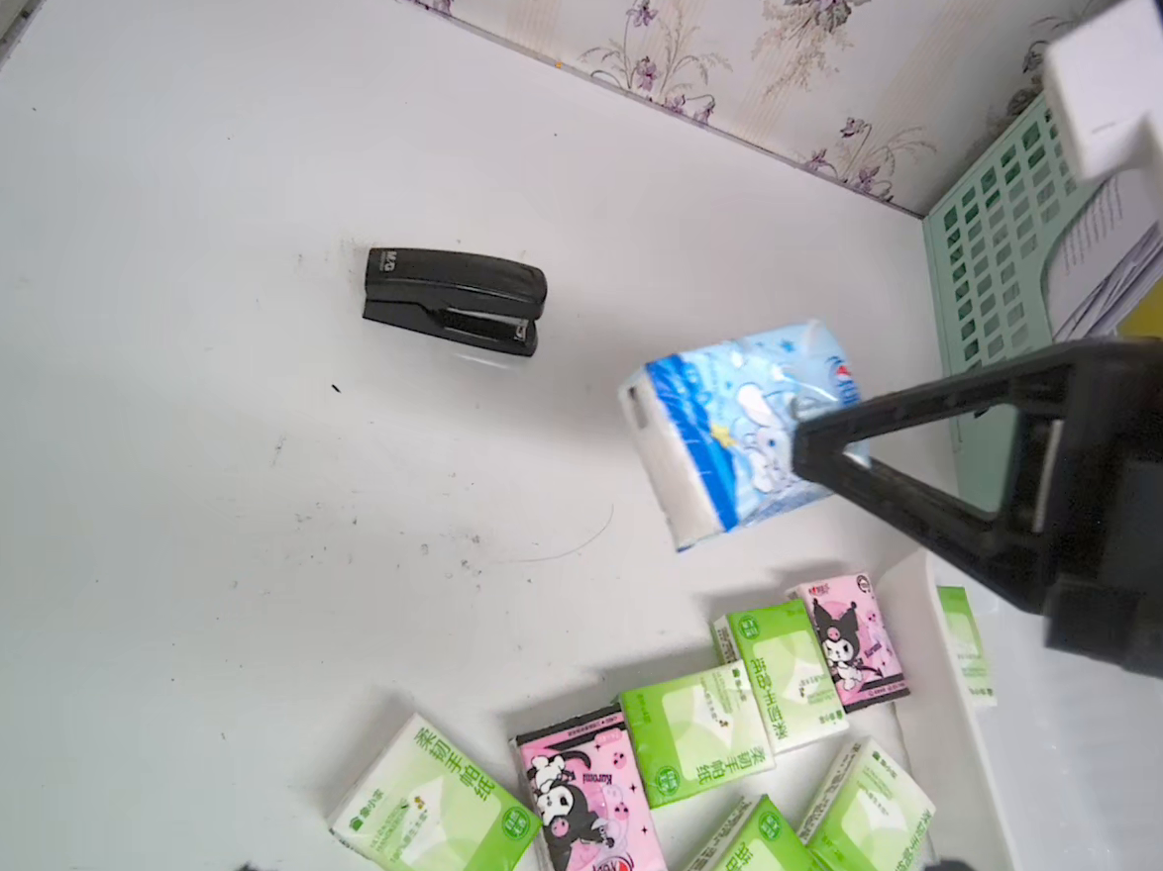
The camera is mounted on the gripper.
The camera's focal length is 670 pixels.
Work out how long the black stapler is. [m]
0.10 m.
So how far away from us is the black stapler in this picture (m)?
0.38 m.
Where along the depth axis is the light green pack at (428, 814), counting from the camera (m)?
0.28 m.
